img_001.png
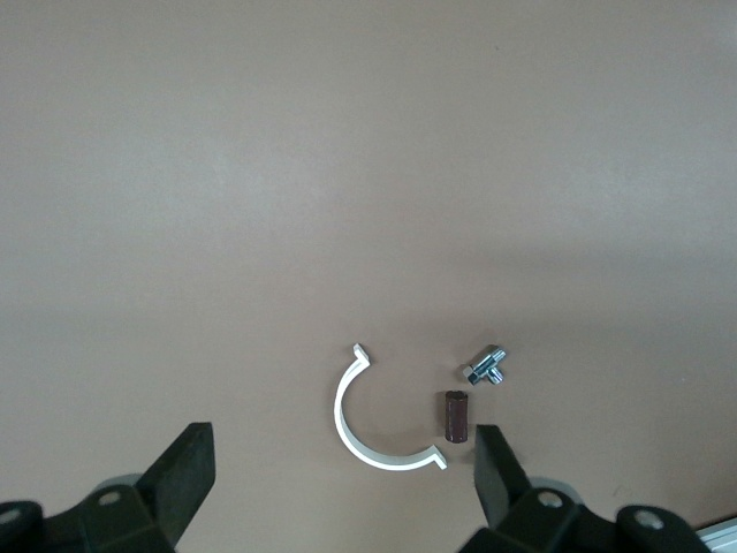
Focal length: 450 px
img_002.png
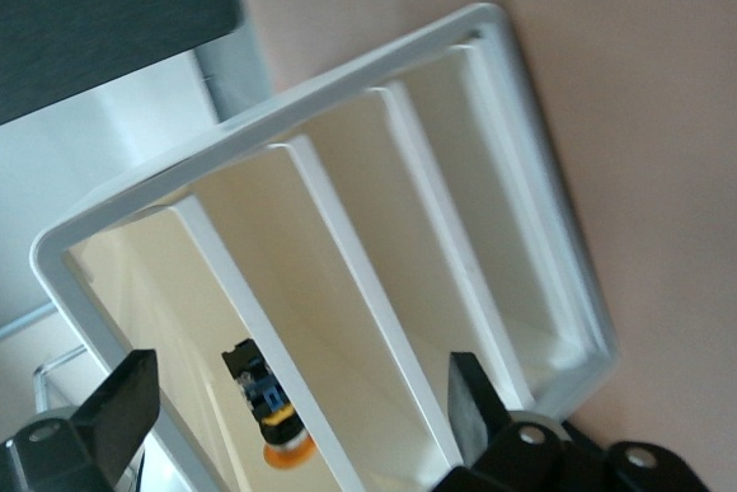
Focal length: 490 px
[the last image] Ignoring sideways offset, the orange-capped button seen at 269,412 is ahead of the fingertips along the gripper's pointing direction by 4.7 in.
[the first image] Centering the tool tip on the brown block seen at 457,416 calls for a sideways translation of 4.7 in right.
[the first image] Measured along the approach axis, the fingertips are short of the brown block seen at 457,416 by 15.7 in.
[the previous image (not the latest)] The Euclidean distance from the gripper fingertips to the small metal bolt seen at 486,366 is 17.2 in.
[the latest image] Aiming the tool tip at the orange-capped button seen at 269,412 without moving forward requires 1.1 in left and 3.1 in down.
